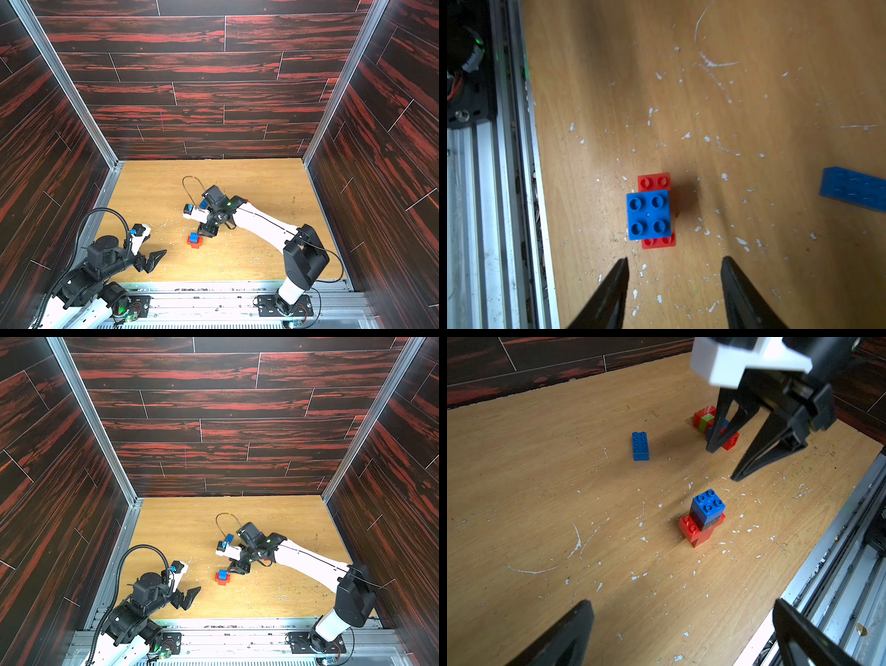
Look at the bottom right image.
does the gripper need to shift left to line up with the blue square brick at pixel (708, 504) no
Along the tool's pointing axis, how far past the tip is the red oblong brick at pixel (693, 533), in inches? ~5.9 inches
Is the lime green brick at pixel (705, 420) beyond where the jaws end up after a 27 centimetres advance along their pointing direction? yes
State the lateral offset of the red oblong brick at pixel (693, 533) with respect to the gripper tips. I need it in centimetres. right: 2.3 centimetres
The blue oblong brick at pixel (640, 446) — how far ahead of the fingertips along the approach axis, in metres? ~0.330 metres
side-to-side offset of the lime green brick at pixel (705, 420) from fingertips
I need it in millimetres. right: 69 millimetres
